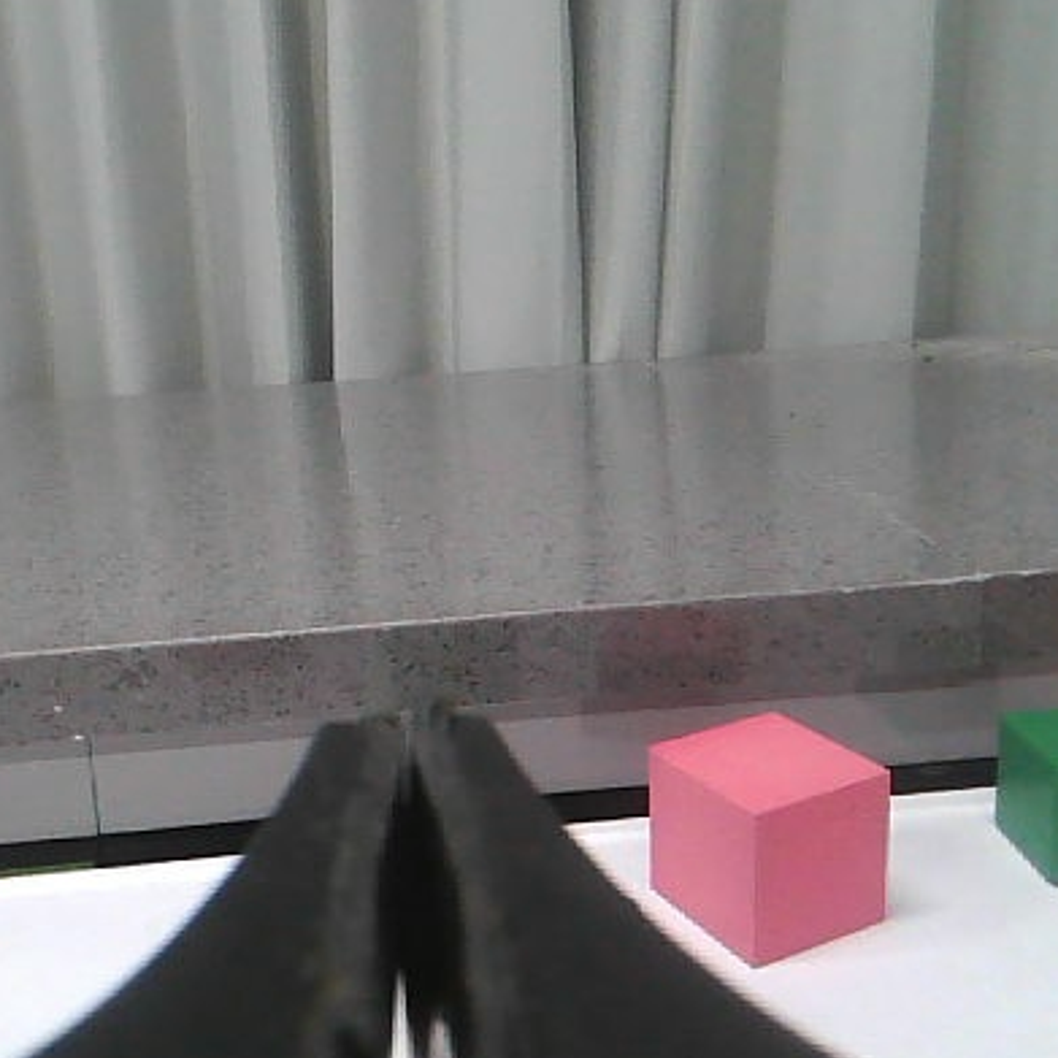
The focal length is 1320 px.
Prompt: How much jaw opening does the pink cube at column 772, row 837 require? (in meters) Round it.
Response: 0.08

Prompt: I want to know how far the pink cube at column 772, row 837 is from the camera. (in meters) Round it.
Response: 0.45

